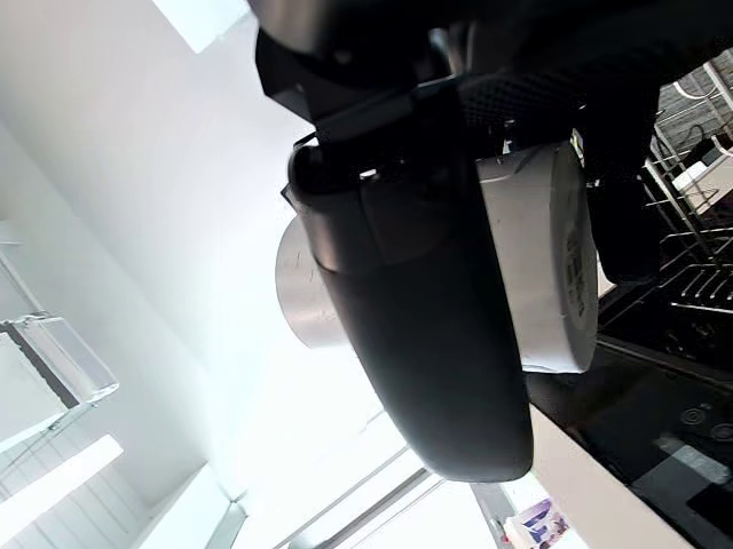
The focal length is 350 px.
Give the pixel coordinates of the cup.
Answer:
(540, 262)

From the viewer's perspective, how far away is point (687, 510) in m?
0.184

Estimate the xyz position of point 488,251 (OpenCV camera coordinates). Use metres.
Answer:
(0.017, -0.004, 0.051)

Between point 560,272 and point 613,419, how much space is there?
0.269 m

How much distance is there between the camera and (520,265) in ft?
0.254

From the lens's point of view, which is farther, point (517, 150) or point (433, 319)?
point (517, 150)

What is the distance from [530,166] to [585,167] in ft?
0.103

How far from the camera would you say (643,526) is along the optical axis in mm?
189

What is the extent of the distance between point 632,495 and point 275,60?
286 mm

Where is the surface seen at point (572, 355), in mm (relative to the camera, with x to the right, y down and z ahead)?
(47, 18, 83)

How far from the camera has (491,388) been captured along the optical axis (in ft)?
0.191

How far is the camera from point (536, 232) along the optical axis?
75 millimetres

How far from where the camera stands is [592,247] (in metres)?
0.101

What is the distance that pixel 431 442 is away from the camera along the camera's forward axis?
6.6cm

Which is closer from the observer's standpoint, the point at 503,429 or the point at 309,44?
the point at 309,44

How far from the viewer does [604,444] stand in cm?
25.3
